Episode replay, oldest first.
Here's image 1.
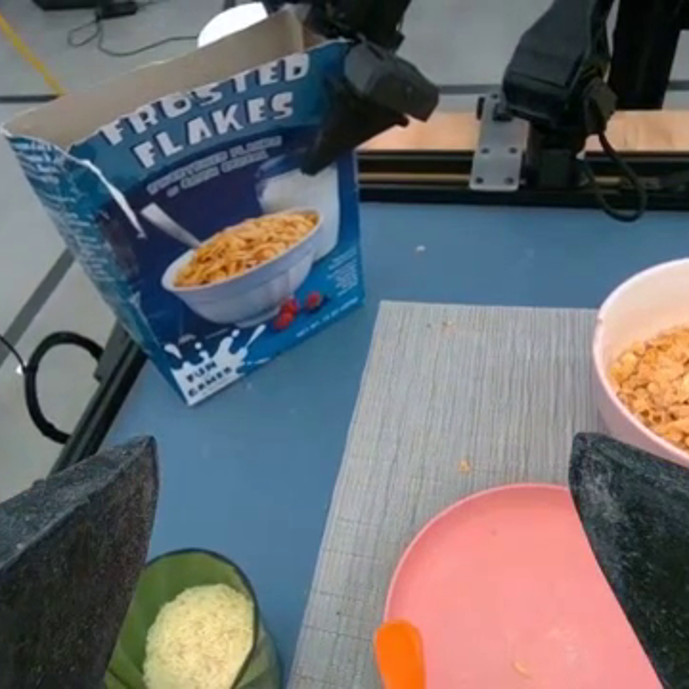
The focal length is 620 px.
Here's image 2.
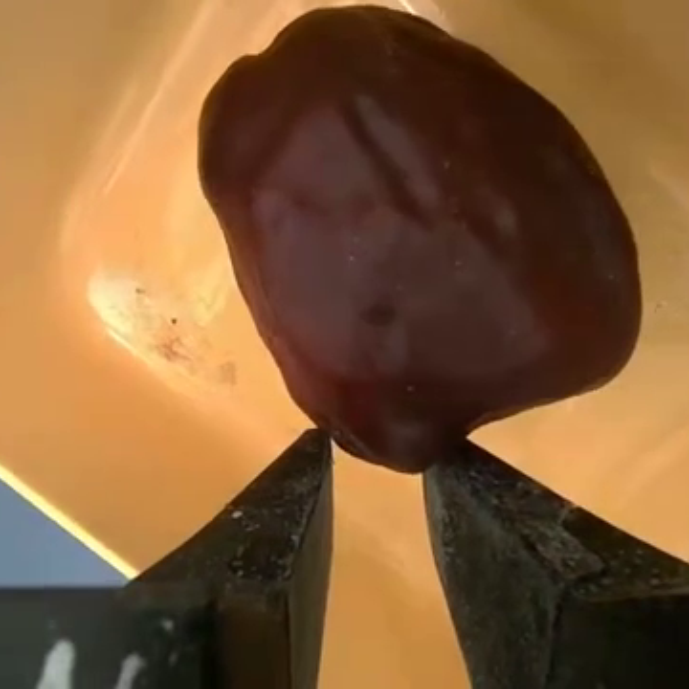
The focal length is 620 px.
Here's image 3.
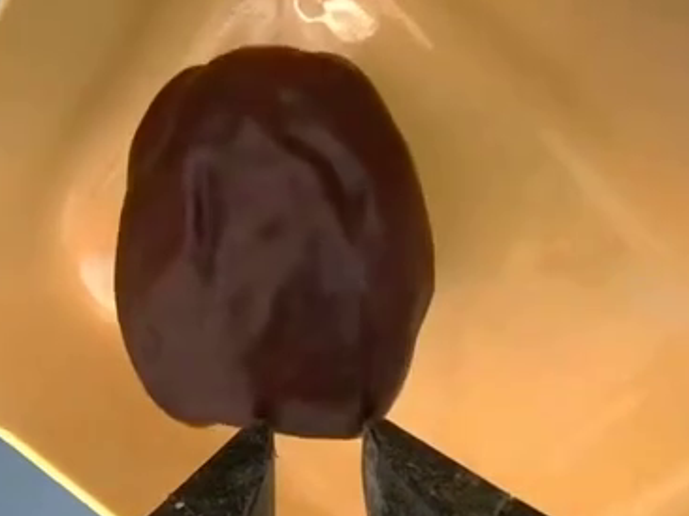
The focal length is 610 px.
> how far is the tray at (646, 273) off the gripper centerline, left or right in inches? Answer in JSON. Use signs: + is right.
{"right_in": 3.1}
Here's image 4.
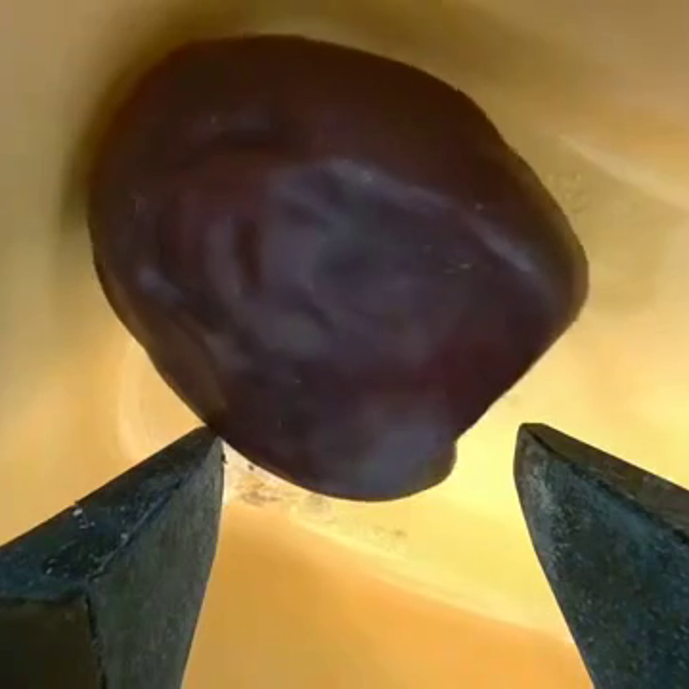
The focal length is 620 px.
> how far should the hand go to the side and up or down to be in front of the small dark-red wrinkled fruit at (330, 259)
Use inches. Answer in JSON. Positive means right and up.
{"right_in": -0.4, "up_in": 1.5}
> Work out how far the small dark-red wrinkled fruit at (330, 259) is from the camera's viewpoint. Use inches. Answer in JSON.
{"answer_in": 3.5}
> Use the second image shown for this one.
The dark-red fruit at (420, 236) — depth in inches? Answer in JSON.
{"answer_in": 3.4}
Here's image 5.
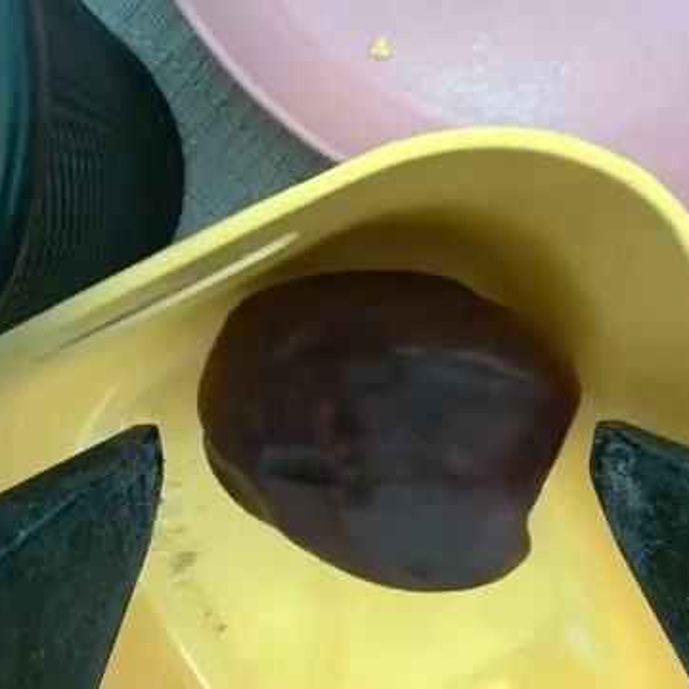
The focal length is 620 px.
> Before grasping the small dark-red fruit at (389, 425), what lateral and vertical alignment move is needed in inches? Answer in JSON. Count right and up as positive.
{"right_in": 0.1, "up_in": 0.2}
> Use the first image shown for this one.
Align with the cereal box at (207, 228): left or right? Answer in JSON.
{"answer": "left"}
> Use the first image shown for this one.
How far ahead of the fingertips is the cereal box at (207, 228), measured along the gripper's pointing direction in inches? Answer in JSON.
{"answer_in": 14.0}
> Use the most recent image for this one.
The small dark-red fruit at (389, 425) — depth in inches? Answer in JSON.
{"answer_in": 4.3}
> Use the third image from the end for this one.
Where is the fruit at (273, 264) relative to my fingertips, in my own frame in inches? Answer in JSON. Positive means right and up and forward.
{"right_in": -0.4, "up_in": 1.2, "forward_in": 0.2}
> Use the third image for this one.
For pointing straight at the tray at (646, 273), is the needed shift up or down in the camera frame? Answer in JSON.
{"answer": "up"}
